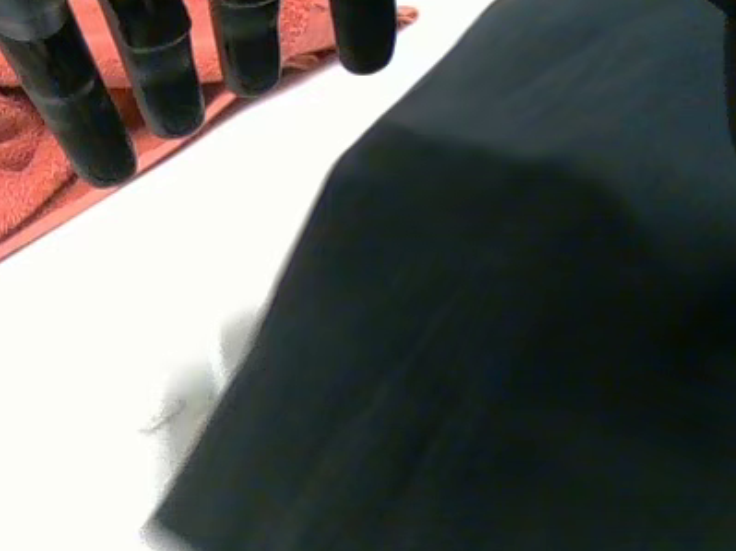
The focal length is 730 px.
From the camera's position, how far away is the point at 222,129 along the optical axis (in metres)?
0.36

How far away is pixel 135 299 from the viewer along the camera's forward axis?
0.889ft

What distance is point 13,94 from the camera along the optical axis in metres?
0.37

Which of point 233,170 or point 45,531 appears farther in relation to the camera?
point 233,170

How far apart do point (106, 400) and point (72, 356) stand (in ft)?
0.10

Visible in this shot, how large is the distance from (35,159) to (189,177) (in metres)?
0.09

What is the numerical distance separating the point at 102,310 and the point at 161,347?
0.04 meters

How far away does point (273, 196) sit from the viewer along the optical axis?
0.30 m

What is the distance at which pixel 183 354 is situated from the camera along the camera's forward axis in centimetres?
23.9

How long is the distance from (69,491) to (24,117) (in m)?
0.24

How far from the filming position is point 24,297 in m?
0.29

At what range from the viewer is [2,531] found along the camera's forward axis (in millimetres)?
201

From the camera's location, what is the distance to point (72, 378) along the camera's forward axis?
24.5 cm

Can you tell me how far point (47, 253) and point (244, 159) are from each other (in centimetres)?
9.4

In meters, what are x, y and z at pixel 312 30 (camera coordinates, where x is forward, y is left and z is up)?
(0.390, 0.028, 0.126)

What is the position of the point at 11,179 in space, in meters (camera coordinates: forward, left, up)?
(0.359, 0.172, 0.046)

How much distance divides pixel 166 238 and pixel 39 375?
76 millimetres

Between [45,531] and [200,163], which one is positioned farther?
[200,163]

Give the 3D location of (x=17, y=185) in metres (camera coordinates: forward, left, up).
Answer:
(0.357, 0.169, 0.043)

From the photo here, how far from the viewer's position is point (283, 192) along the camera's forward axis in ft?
0.98
